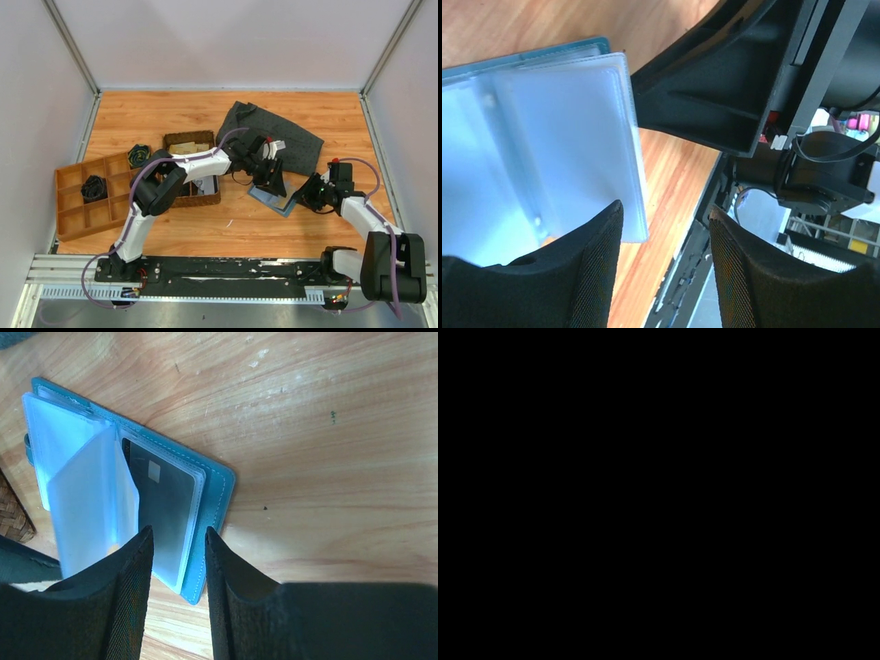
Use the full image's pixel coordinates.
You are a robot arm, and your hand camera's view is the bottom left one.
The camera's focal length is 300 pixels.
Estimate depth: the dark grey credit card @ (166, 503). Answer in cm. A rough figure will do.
16 cm
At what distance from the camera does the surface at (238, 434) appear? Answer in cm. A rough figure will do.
13 cm
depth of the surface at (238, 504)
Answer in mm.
146 mm
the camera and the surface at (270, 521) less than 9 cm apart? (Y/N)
N
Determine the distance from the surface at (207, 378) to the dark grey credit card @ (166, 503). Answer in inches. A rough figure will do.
3 in
